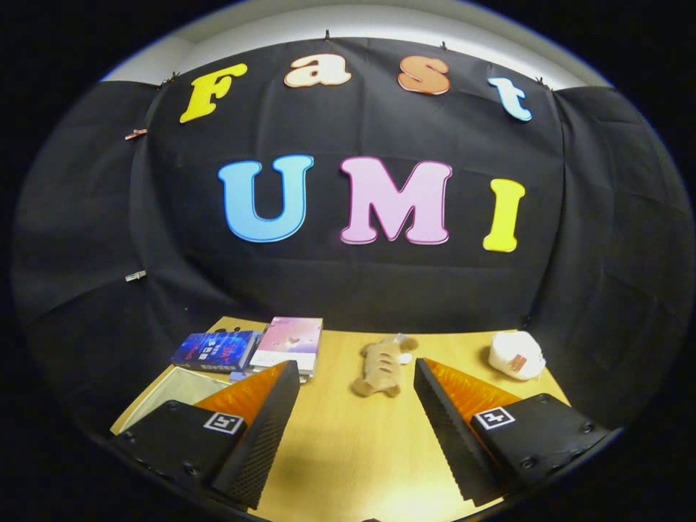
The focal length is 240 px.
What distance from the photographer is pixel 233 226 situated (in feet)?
2.560

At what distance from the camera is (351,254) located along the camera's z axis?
78.1 cm

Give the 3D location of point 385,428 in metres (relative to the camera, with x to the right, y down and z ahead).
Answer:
(0.075, 0.410, 0.382)

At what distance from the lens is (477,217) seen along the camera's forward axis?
0.723 metres

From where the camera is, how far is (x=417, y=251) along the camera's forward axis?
2.523ft

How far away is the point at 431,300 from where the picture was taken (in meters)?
0.813

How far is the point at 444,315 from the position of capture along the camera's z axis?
0.830 metres

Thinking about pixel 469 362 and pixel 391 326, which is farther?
pixel 391 326

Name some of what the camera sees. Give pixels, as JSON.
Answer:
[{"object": "wooden table", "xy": [351, 449]}]

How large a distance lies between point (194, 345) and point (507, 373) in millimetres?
928

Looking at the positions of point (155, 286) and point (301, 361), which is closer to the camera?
point (301, 361)

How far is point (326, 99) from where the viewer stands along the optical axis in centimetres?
62.5

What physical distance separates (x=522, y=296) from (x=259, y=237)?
108.7 cm

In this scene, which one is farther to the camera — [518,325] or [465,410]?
[518,325]

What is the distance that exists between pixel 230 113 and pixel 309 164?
0.454 meters

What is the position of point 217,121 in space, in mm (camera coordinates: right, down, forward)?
(-519, -636, 673)

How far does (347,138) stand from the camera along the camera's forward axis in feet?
2.192

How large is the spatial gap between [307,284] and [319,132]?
0.599 metres
